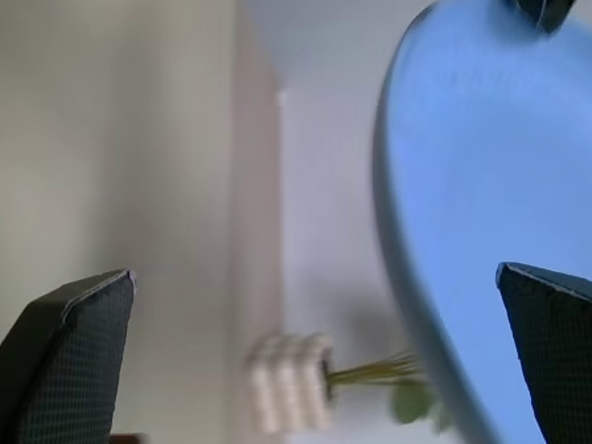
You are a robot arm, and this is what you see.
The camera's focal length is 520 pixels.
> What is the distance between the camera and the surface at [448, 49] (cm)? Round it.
18cm.
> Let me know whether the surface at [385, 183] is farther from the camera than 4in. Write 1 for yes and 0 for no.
1
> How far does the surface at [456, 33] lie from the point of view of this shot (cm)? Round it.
Close to 18cm.
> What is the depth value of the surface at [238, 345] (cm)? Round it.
The camera is 51cm from the surface at [238, 345].
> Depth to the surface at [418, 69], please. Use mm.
Around 161mm.
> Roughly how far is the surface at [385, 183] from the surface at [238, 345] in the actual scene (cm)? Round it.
It's about 42cm.
